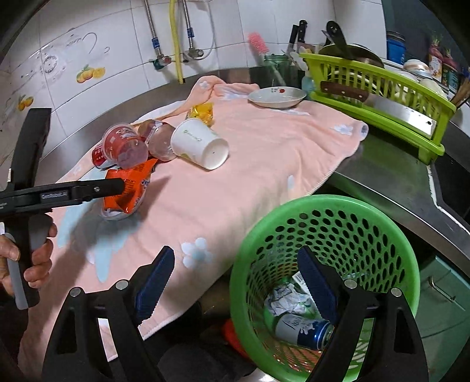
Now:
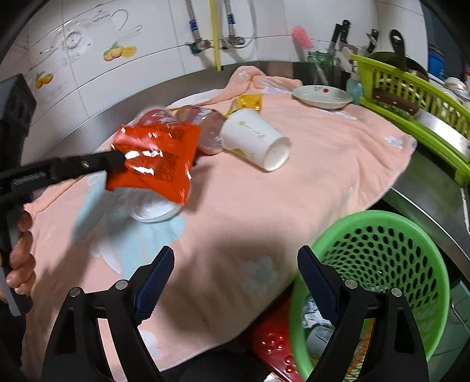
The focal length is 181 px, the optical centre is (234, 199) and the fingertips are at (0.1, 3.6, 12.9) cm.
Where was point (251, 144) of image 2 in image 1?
[192, 148]
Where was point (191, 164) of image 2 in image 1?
[149, 171]
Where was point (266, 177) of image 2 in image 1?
[208, 175]
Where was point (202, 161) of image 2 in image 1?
[159, 168]
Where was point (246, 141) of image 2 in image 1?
[189, 146]
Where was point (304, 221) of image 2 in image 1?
[237, 210]
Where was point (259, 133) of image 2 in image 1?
[198, 138]
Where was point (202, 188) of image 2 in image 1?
[157, 191]
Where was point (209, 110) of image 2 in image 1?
[161, 123]
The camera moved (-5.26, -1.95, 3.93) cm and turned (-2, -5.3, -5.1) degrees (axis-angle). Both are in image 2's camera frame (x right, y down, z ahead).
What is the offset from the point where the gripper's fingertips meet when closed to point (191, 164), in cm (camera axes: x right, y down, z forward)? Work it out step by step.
In image 1: (149, 171)
Lens distortion: too large to triangulate
Estimated depth ≈ 17.0 cm
Right of the camera ≈ -4.2 cm
Down from the camera ≈ -3.5 cm
Offset = (right, down, depth) − fingertips = (-4.2, -3.5, 17.0) − (0.1, 3.6, 12.9) = (-4.3, -7.1, 4.1) cm
Is that point where the fingertips would close? no
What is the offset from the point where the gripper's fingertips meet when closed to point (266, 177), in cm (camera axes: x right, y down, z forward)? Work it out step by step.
In image 1: (208, 175)
Lens distortion: small
Without the rotation = (208, 175) rotated by (2, 5.3, 5.1) degrees = (227, 167)
Disparity in x = 227 − 266 = -39 px
Pixels from centre = 227 − 234 = -7 px
Depth = (focal length × move right − pixels from centre × move ahead) ÷ disparity = (181 × (-5.26) − (-7) × 3.93) ÷ (-39) = (-952.06 − (-27.51)) ÷ (-39) = -924.55 ÷ (-39) = 23.7 cm
Right of the camera = (x − centre x) × depth ÷ focal length = (266 − 234) × 23.7 ÷ 181 = 4.2 cm
Down from the camera = (y − centre y) × depth ÷ focal length = (177 − 199) × 23.7 ÷ 181 = -2.9 cm
Offset = (right, down, depth) − fingertips = (4.2, -2.9, 23.7) − (0.1, 3.6, 12.9) = (4.1, -6.5, 10.8) cm
Is that point where the fingertips would close? no
